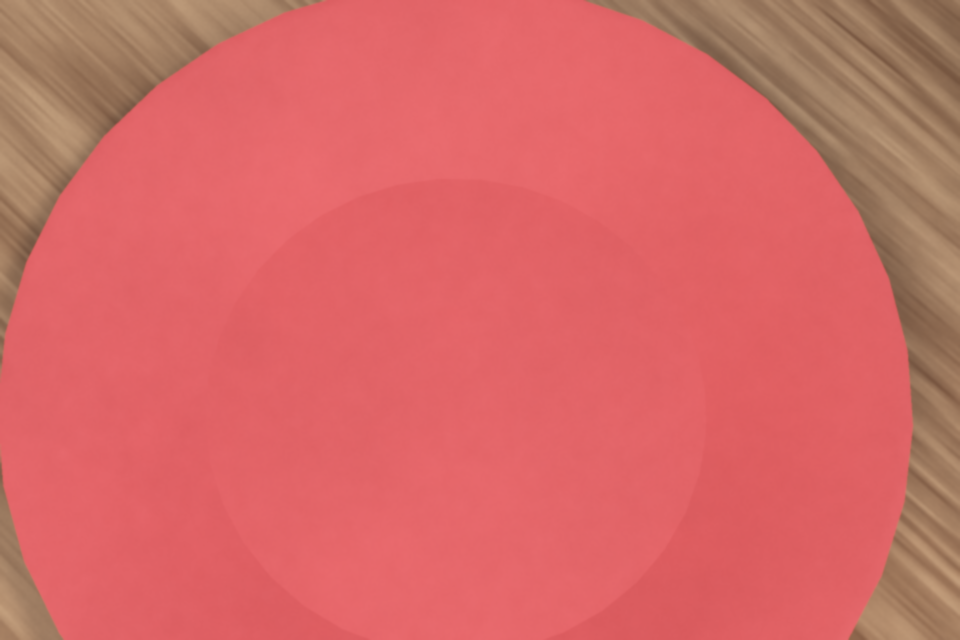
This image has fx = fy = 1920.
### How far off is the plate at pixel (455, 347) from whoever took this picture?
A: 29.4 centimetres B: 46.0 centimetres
B: 46.0 centimetres

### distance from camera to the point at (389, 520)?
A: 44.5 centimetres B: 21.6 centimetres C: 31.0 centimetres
A: 44.5 centimetres

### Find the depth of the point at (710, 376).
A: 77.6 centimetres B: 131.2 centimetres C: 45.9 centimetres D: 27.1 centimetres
C: 45.9 centimetres

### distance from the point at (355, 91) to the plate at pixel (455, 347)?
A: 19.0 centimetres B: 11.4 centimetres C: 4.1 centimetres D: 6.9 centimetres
D: 6.9 centimetres

